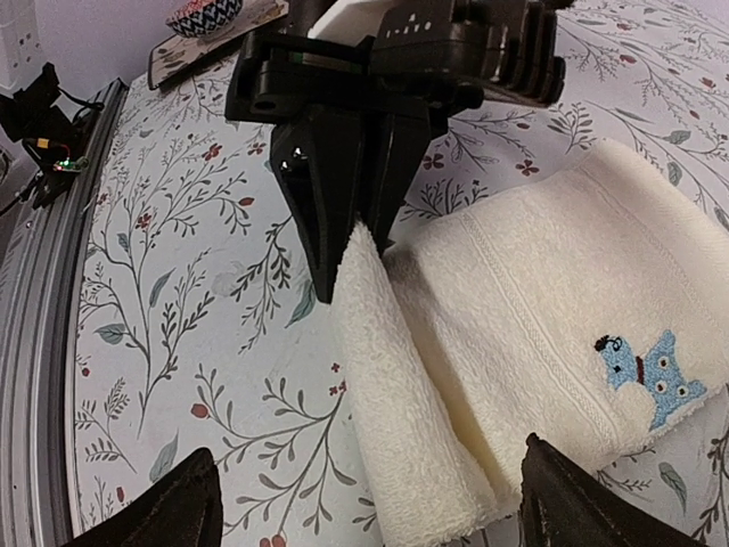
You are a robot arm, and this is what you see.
Would a small move of the gripper to the camera's left take it farther from the small blue dog motif at column 656, row 370?
yes
Would the cream towel at column 558, row 310 have to move leftward in the picture to reach its centre?
yes
If this image were displayed mirrored, would the small blue dog motif at column 656, row 370 show up on the left or right half?
left
To push the cream towel at column 558, row 310 off the nearer of the photo's left and right edges, which side of it do I poke, left or right?
left
